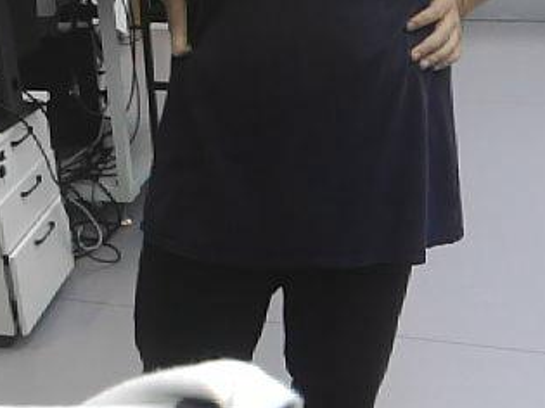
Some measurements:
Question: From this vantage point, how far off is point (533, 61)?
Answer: About 4.25 m.

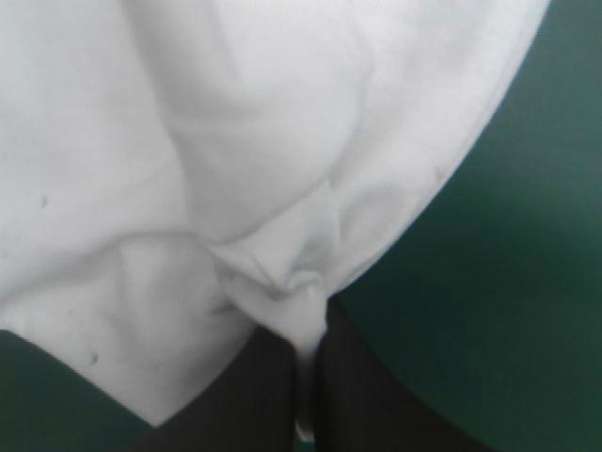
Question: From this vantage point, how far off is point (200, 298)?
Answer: About 0.12 m.

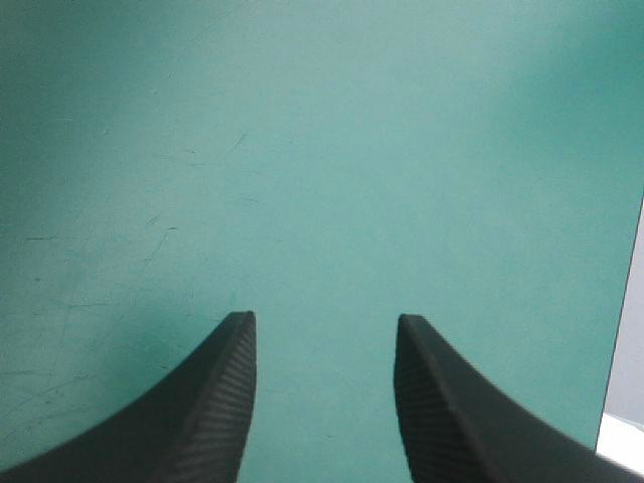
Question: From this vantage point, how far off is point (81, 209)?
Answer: About 0.32 m.

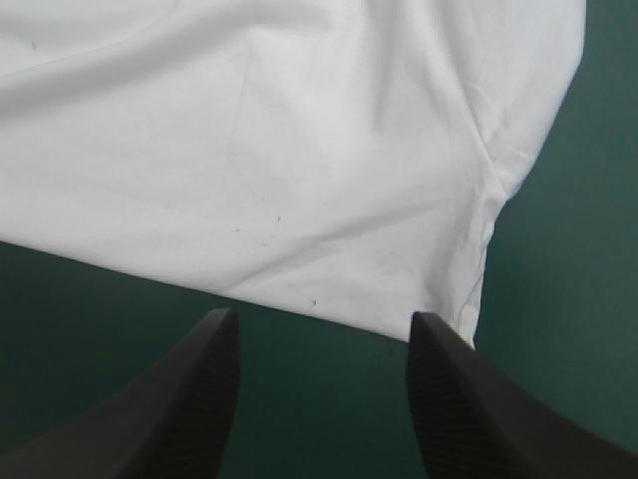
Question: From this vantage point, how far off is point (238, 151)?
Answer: About 0.28 m.

